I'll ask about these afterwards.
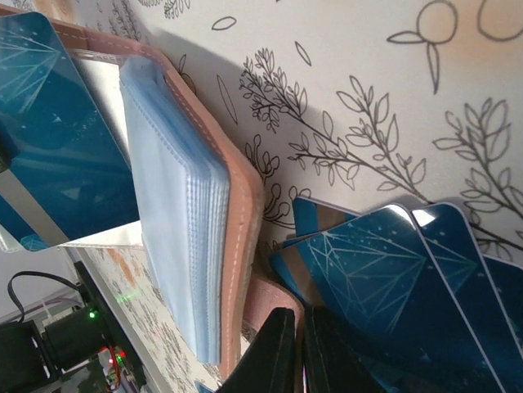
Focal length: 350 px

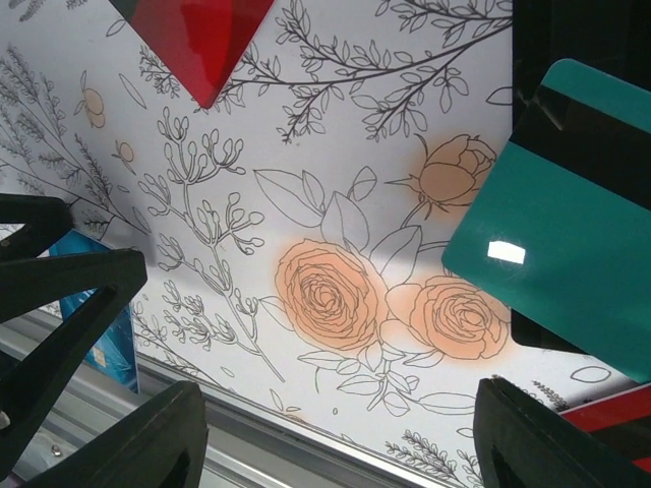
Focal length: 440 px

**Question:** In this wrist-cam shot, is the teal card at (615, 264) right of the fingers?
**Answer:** yes

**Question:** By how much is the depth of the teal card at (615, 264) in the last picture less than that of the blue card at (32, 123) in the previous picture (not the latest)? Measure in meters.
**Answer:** 0.02 m

